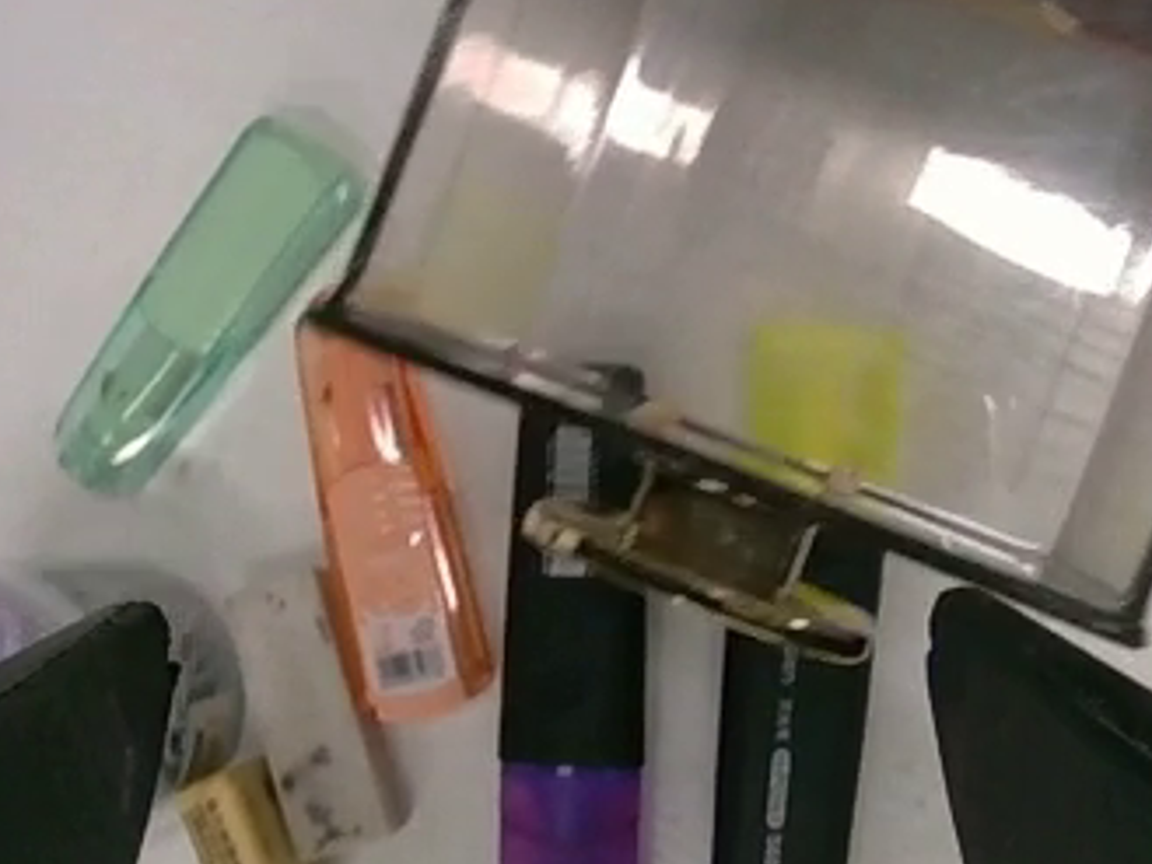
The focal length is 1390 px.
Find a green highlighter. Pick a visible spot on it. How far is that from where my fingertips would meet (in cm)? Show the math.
Where the fingertips would meet: pixel (546, 626), depth ~ 14.9 cm
Green highlighter: pixel (281, 201), depth ~ 27.0 cm
Ahead = object depth - fingertip depth = 27.0 - 14.9 = 12.1 cm
Right of the fingertips ~ -5.6 cm
Down from the fingertips ~ -6.7 cm
Distance = sqrt(ahead**2 + right**2 + down**2) = sqrt(12.1**2 + (-5.6)**2 + (-6.7)**2) = 14.9 cm
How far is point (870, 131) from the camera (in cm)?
25.9
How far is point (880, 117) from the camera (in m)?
0.258
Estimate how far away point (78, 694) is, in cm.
12.4
